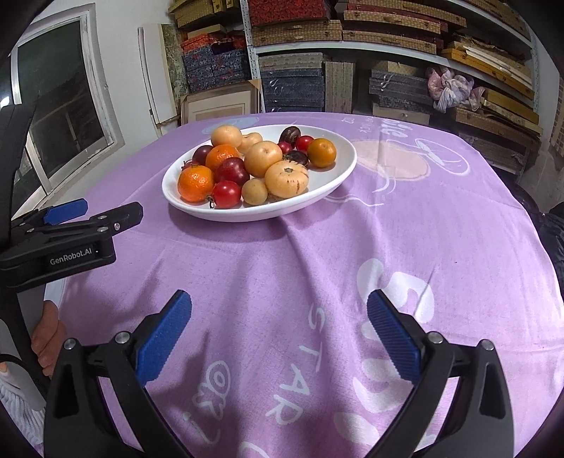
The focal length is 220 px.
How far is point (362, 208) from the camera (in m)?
0.23
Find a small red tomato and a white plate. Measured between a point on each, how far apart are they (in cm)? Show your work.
Small red tomato: pixel (226, 193), depth ≈ 21.6 cm
White plate: pixel (316, 193), depth ≈ 18.6 cm
Offset across the image ≈ 8.7 cm
Depth offset = 21.6 - 18.6 = 3.0 cm
Distance = √(offset across the image² + depth offset²) = √(8.7² + 3.0²) = 9.2 cm
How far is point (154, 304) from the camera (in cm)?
16.2
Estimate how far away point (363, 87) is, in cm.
103.7
